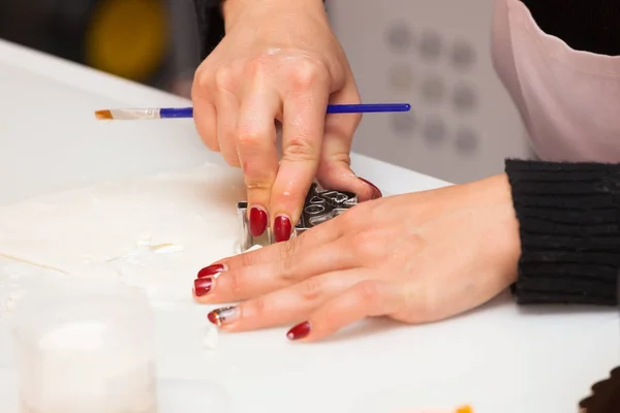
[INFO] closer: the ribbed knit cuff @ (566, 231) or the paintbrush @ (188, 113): The ribbed knit cuff.
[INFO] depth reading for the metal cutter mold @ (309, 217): 29.8 inches.
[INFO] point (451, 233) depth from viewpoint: 27.0 inches.
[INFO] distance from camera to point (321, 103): 31.0 inches.
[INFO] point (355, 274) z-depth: 27.0 inches.
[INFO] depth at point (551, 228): 26.7 inches.
